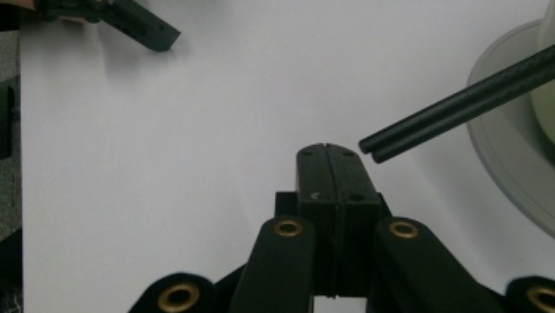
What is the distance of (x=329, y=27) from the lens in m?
0.225

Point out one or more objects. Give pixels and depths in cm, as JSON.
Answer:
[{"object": "grey saucer", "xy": [543, 210], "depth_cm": 14.9}, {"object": "black chopsticks", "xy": [495, 88], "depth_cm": 10.0}]

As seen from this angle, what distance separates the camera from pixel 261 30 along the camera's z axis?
0.759ft

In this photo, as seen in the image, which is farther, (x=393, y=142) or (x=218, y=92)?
(x=218, y=92)

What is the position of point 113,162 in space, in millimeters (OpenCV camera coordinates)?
(-90, 3, 193)

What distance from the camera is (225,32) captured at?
234mm

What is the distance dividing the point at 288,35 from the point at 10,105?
4.471 feet

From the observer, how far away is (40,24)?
0.262m

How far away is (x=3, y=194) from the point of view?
106.4 centimetres

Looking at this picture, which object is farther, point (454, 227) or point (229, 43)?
point (229, 43)

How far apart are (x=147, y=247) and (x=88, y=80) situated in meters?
0.126

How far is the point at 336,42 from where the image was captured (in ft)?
0.714

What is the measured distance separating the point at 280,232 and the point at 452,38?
0.196 meters

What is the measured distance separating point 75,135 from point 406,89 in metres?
0.194

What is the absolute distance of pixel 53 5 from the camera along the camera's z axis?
18.6 cm

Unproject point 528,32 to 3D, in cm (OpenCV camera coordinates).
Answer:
(15.4, -7.6, 20.2)

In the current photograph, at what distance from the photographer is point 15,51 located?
1381 mm

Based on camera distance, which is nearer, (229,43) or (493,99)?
(493,99)
